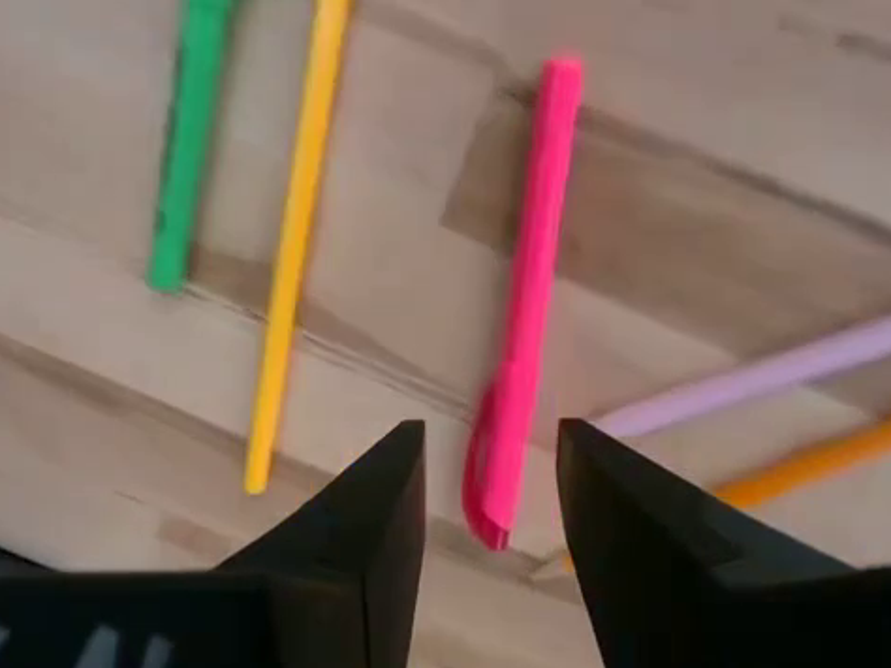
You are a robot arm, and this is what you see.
Suppose the picture is rotated 270 degrees counterclockwise. Is the yellow pencil near x=297, y=245 then in the top or bottom half?
Answer: Top
Gust hitting the yellow pencil near x=297, y=245 on its centre-facing side: would it move left or right in the photo?
Answer: Left
If the green marker near x=185, y=153 got shoved toward the orange pencil near x=884, y=437, would it move to the right from the camera's view?
Answer: Yes
On a mirror-reversed display of this view, which side of the lilac pen near x=844, y=349 would the green marker near x=185, y=153 show up on, right or left?
Answer: Right
If something struck the lilac pen near x=844, y=349 on its left as seen in the photo, would the lilac pen near x=844, y=349 move toward the middle or the edge of the frame?
Answer: The edge
